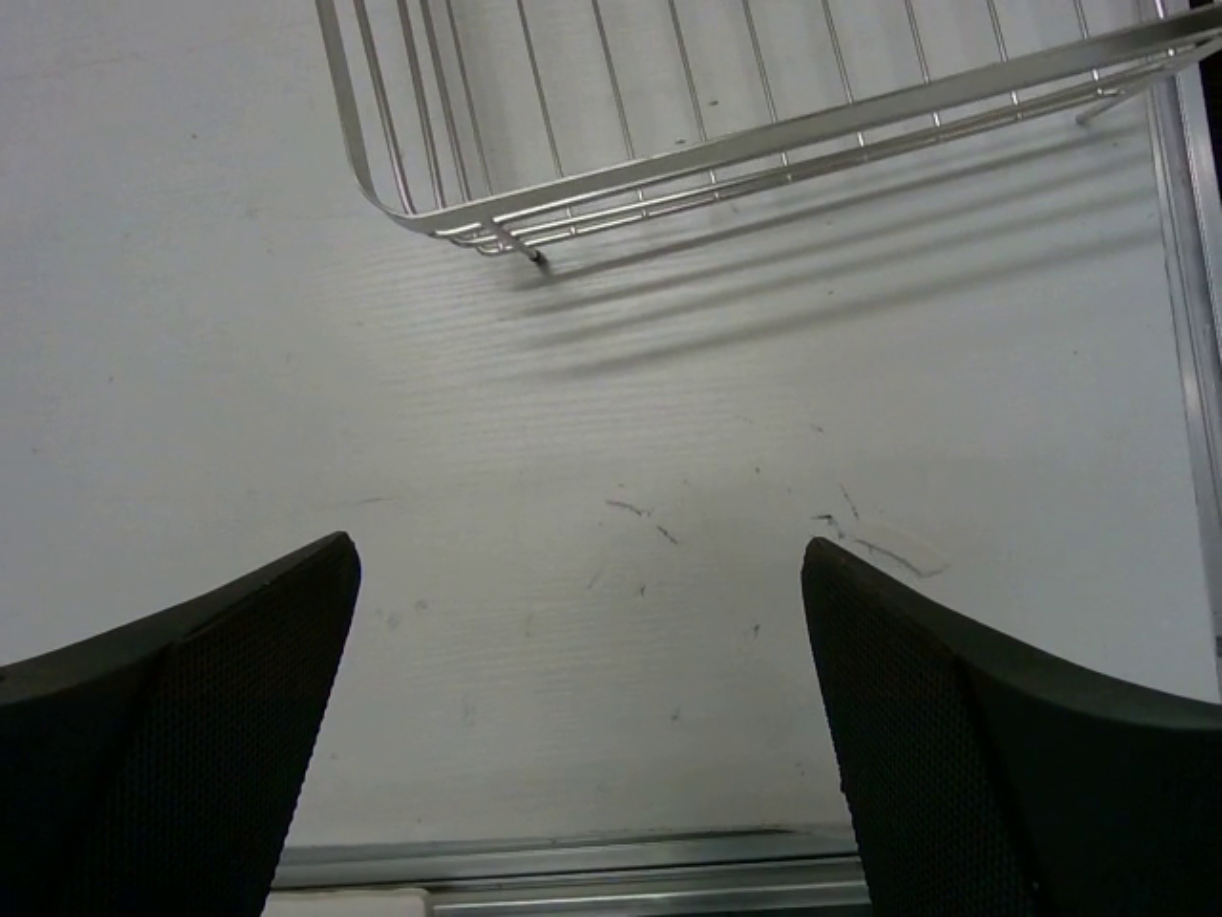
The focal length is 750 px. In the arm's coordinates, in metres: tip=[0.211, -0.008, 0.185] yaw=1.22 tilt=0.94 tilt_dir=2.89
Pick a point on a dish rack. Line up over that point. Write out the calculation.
Dish rack: at (541, 123)
Where the gripper would land: (653, 525)
Gap right in the image ≈ -0.052 m
Gap up in the image ≈ 0.180 m
Image right, in the arm's axes = (cos(yaw), sin(yaw)) = (cos(1.22), sin(1.22)) = (0.344, 0.939)
Image up, in the arm's axes = (-sin(yaw), cos(yaw)) = (-0.939, 0.344)
Move = gap right * image right + gap up * image up = -0.052 * (0.344, 0.939) + 0.180 * (-0.939, 0.344) = (-0.187, 0.013) m
Target = tip + move = (0.211, -0.008) + (-0.187, 0.013) = (0.024, 0.005) m
Length of the move = sqrt((-0.187)^2 + 0.013^2) = 0.187 m
Already lined up (within 0.02 m)? 0.187 >= 0.02, so no
